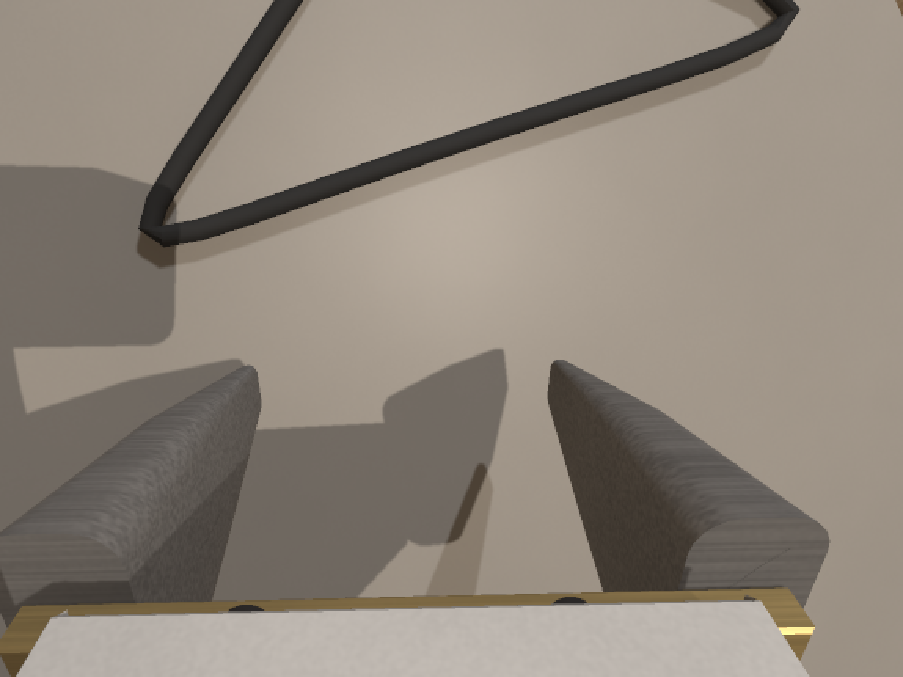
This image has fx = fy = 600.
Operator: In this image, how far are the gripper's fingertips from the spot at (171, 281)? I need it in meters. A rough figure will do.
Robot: 0.06m
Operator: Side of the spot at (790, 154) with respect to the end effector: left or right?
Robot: right
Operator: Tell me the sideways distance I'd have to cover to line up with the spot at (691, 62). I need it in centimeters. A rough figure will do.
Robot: 7cm to the right
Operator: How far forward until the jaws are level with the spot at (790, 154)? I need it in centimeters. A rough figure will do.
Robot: 5cm
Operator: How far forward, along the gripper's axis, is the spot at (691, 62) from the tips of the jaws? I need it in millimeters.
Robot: 43mm
